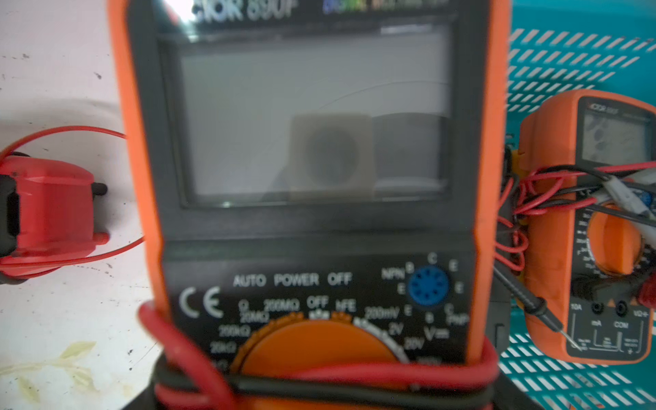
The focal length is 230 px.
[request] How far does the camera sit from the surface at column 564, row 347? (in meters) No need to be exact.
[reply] 0.15m
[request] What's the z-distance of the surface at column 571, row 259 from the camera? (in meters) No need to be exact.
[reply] 0.15m
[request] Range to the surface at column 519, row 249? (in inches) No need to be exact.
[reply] 6in
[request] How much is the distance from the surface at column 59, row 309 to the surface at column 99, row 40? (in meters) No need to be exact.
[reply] 0.23m
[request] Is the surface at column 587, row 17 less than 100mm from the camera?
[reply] no
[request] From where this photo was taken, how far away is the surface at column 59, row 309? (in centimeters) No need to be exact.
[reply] 20cm
